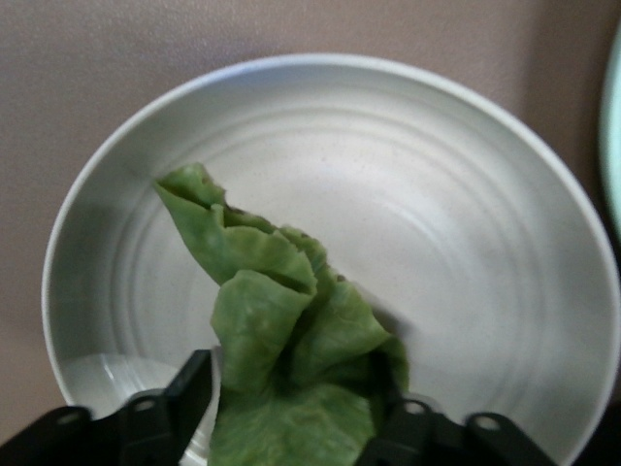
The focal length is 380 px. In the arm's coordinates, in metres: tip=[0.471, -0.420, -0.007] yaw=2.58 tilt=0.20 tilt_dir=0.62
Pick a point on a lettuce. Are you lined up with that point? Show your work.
Lettuce: at (282, 358)
Spot straight below the gripper: (289, 379)
Offset right in the picture ≈ 0.002 m
Offset up in the picture ≈ 0.026 m
Picture right, in the arm's axes = (cos(yaw), sin(yaw)) = (cos(2.58), sin(2.58)) = (-0.846, 0.533)
Picture up, in the arm's axes = (-sin(yaw), cos(yaw)) = (-0.533, -0.846)
Move = offset right × picture right + offset up × picture up = 0.002 × (-0.846, 0.533) + 0.026 × (-0.533, -0.846) = (-0.016, -0.021) m
Target = tip + move = (0.471, -0.420) + (-0.016, -0.021) = (0.455, -0.441) m
Length of the move = √((-0.016)² + (-0.021)²) = 0.026 m
Lined up (within 0.02 m)? 0.026 ≥ 0.02, so no
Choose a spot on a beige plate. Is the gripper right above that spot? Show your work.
Beige plate: at (466, 222)
Spot straight below the gripper: (289, 379)
Offset right in the picture ≈ 0.064 m
Offset up in the picture ≈ 0.073 m
Picture right, in the arm's axes = (cos(yaw), sin(yaw)) = (cos(2.58), sin(2.58)) = (-0.846, 0.533)
Picture up, in the arm's axes = (-sin(yaw), cos(yaw)) = (-0.533, -0.846)
Move = offset right × picture right + offset up × picture up = 0.064 × (-0.846, 0.533) + 0.073 × (-0.533, -0.846) = (-0.093, -0.028) m
Target = tip + move = (0.471, -0.420) + (-0.093, -0.028) = (0.378, -0.448) m
Length of the move = √((-0.093)² + (-0.028)²) = 0.097 m
Lined up (within 0.02 m)? 0.097 ≥ 0.02, so no
